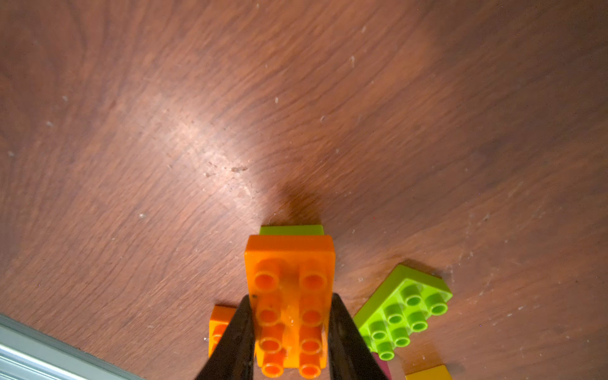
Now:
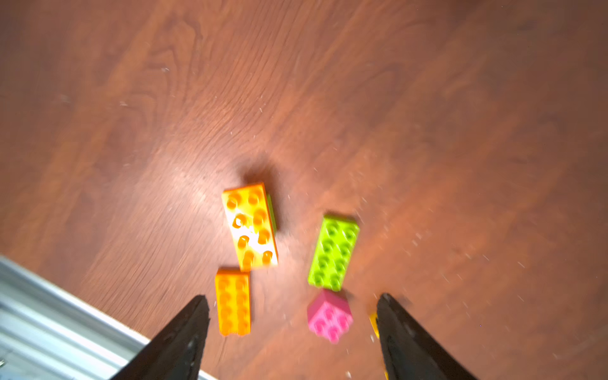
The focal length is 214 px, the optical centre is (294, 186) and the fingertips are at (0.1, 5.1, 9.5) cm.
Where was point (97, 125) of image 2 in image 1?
out of view
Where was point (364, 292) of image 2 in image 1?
[412, 352]
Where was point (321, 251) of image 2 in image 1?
[381, 315]
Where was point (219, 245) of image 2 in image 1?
[221, 277]
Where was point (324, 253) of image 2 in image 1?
[384, 318]
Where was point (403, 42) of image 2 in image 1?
out of view
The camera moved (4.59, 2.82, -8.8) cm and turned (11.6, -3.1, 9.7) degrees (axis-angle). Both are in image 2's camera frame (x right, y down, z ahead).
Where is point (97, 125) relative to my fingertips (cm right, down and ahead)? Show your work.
In image 1: out of view, so can't triangulate
Depth: about 17.4 cm
Right of the camera: about -16.1 cm
Down from the camera: about -4.6 cm
Offset = (right, down, depth) - fingertips = (-16.1, -4.6, 17.4) - (0.1, 5.1, 9.5) = (-16.2, -9.7, 7.9) cm
If I closed now, would that point be between the fingertips? no
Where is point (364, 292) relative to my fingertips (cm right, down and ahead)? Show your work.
In image 1: (412, 352)
Lens distortion: small
Without the rotation = (412, 352) rotated by (-11.6, 3.1, -9.7) degrees = (492, 413)
Parallax in x = 492 - 364 = 128 px
Pixels from centre = 492 - 294 = 198 px
Depth = (focal length * move right - pixels from centre * move ahead) / parallax = (214 * 4.59 - 198 * (-8.8)) / 128 = (982.26 - (-1742.4)) / 128 = 2724.66 / 128 = 21.3 cm
Right of the camera: about 7.0 cm
Down from the camera: about 9.8 cm
Offset = (right, down, depth) - fingertips = (7.0, 9.8, 21.3) - (0.1, 5.1, 9.5) = (6.9, 4.7, 11.8) cm
If I closed now, would that point be between the fingertips? no
